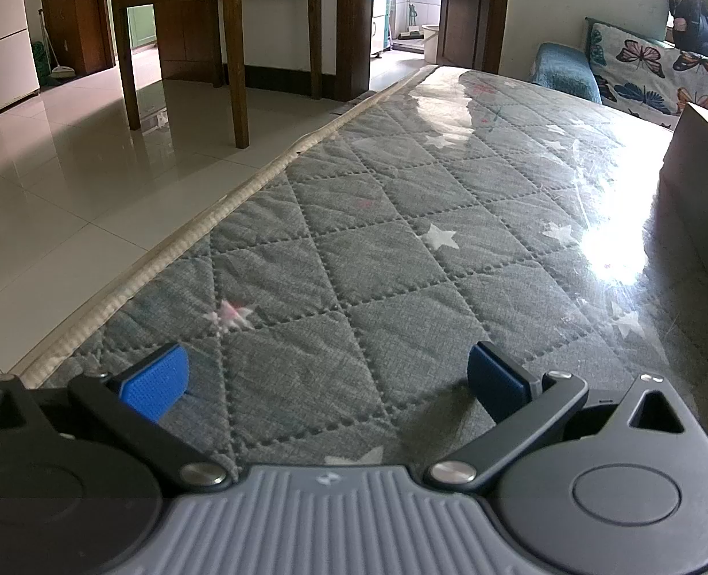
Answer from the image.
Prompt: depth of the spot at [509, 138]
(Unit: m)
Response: Roughly 0.33 m.

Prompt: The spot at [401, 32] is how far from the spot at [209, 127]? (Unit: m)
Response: About 2.29 m apart.

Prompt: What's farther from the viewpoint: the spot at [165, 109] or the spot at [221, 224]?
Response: The spot at [165, 109].

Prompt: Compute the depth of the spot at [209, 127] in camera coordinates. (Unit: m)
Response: It's roughly 2.11 m from the lens.

